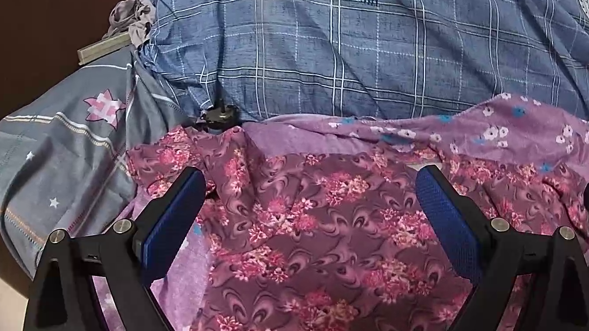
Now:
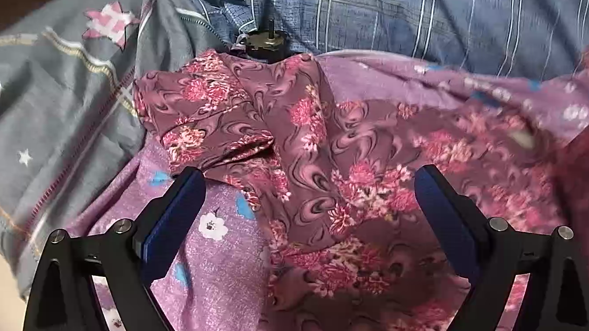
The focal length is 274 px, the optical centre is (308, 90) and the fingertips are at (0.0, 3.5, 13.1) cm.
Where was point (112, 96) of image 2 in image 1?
[111, 161]
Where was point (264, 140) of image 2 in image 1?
[209, 187]
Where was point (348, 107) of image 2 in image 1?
[273, 161]
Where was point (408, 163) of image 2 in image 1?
[310, 197]
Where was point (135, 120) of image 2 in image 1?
[129, 178]
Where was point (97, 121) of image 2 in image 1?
[103, 179]
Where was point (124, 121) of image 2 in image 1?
[121, 179]
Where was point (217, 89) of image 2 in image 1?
[181, 155]
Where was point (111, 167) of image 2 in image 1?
[114, 209]
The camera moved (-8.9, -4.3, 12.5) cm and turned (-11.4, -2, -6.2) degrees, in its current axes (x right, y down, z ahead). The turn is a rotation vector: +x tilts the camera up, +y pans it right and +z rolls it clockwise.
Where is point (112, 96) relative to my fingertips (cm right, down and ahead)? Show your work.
Match in image 1: (111, 161)
Lens distortion: too large to triangulate
Depth ~ 26.3 cm
Right of the camera ~ -23.3 cm
Down from the camera ~ 0.7 cm
Offset = (right, down, depth) - fingertips = (-23.3, 0.7, 26.3) - (0.0, 3.5, 13.1) = (-23.3, -2.8, 13.2) cm
Is that point where the fingertips would close? no
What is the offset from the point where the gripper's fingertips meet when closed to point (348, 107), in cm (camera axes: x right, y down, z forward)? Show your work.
Match in image 1: (273, 161)
Lens distortion: small
With the camera's turn undone = (273, 161) rotated by (11.4, 2, 6.2) degrees = (279, 101)
Parallax in x = 279 - 348 = -69 px
Pixels from centre = 279 - 308 = -29 px
Depth = (focal length * move right - pixels from centre * move ahead) / parallax = (274 * (-8.9) - (-29) * 12.5) / (-69) = (-2438.6 - (-362.5)) / (-69) = -2076.1 / (-69) = 30.1 cm
Right of the camera = (x - centre x) * depth / focal length = (348 - 308) * 30.1 / 274 = 4.4 cm
Down from the camera = (y - centre y) * depth / focal length = (107 - 90) * 30.1 / 274 = 1.9 cm
Offset = (right, down, depth) - fingertips = (4.4, 1.9, 30.1) - (0.0, 3.5, 13.1) = (4.4, -1.6, 17.0) cm
Is that point where the fingertips would close? no
